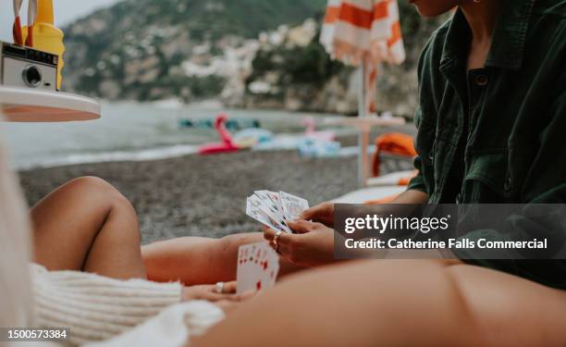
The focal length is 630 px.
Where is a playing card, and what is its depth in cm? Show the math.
Position in the image: (256, 267)
Edge pixels: (251, 289), (263, 241)
Apparent size = √((263 - 251)² + (289 - 241)²) = 49 px
Real size ≈ 8.9 cm
Distance from the camera = focal length · real size / apparent size = 630 · 8.9 / 49 = 114.4 cm
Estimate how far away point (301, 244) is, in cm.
120.5
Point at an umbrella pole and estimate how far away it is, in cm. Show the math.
Position in the image: (362, 128)
Edge pixels: (362, 59), (362, 187)
Apparent size = 187 - 59 = 128 px
Real size ≈ 74.4 cm
Distance from the camera = focal length · real size / apparent size = 630 · 74.4 / 128 = 366.2 cm
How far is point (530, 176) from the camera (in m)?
1.071
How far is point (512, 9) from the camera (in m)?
1.158
